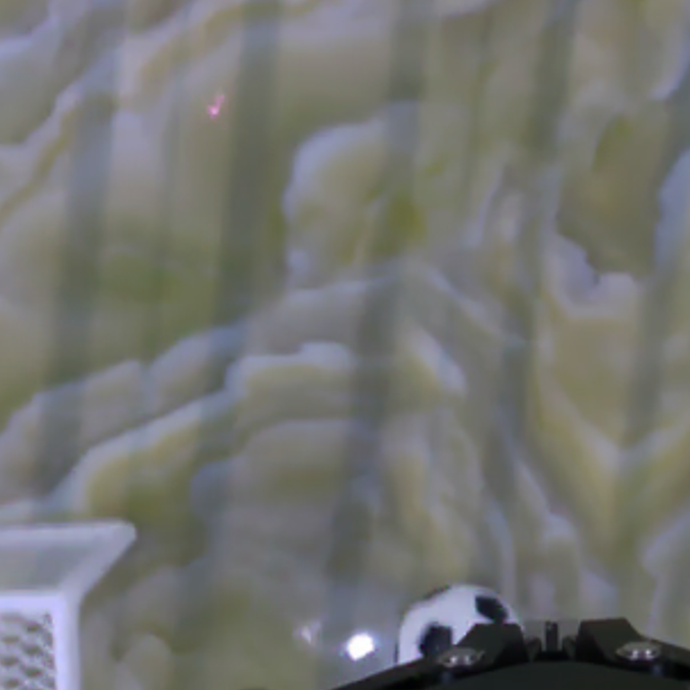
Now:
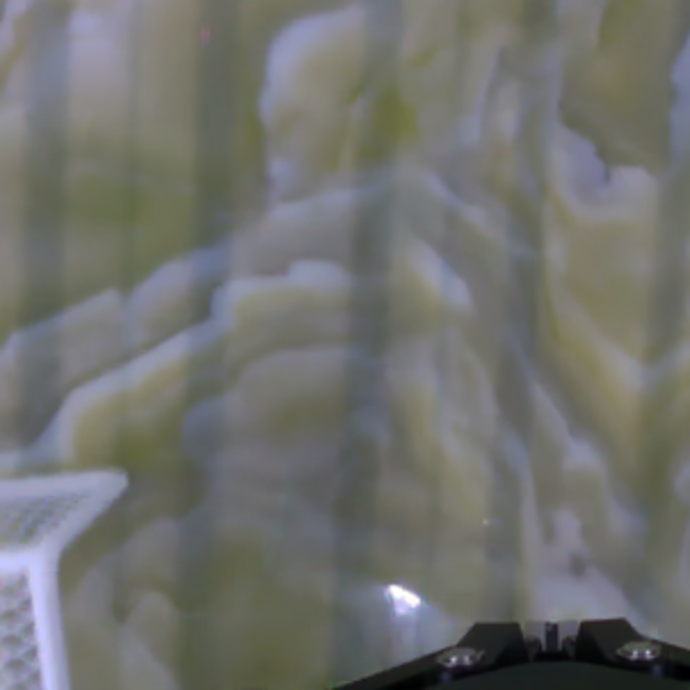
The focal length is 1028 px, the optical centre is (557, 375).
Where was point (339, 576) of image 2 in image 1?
[328, 628]
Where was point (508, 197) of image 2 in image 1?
[504, 293]
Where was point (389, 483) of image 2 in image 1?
[379, 548]
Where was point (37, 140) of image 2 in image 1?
[77, 221]
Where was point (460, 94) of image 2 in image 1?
[466, 199]
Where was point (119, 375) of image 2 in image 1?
[137, 438]
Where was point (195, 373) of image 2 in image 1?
[206, 439]
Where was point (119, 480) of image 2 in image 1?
[130, 532]
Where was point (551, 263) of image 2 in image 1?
[540, 355]
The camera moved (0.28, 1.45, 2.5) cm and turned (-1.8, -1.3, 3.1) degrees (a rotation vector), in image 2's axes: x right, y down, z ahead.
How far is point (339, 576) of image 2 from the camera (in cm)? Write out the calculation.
In image 1: (328, 628)
Lens distortion: small
With the camera's turn undone = (328, 628) rotated by (1.8, 1.3, -3.1) degrees = (367, 604)
Parallax in x = 367 − 339 = 28 px
Pixels from centre = 367 − 557 = -190 px
Depth = (focal length × move right − pixels from centre × move ahead) ÷ parallax = (1028 × 0.28 − (-190) × 2.5) ÷ 28 = (287.84 − (-475)) ÷ 28 = 762.84 ÷ 28 = 27.2 cm
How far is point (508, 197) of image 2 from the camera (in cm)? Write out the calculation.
In image 1: (504, 293)
Lens distortion: small
With the camera's turn undone = (504, 293) rotated by (1.8, 1.3, -3.1) degrees = (522, 263)
Parallax in y = 263 − 197 = 66 px
Pixels from centre = 263 − 375 = -112 px
Depth = (focal length × move down − pixels from centre × move ahead) ÷ parallax = (1028 × 1.45 − (-112) × 2.5) ÷ 66 = (1490.6 − (-280)) ÷ 66 = 1770.6 ÷ 66 = 26.8 cm
